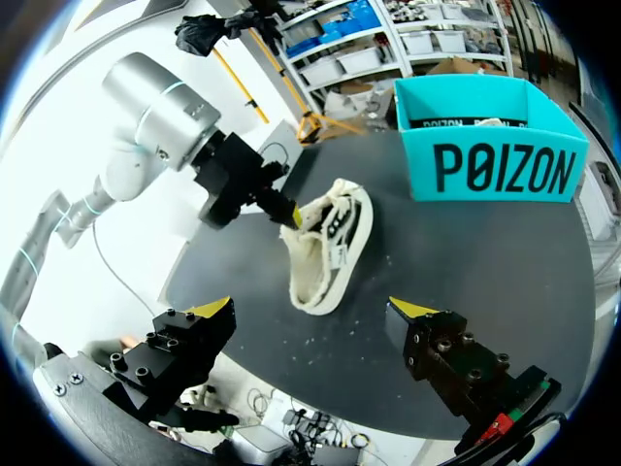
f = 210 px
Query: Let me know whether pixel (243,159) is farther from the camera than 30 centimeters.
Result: nope
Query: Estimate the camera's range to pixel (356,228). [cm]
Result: 34.7
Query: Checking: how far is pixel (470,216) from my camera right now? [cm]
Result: 28.0
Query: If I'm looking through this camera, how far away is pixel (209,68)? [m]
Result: 1.368
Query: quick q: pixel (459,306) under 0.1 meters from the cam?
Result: nope
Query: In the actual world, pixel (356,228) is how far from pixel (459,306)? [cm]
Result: 21.3
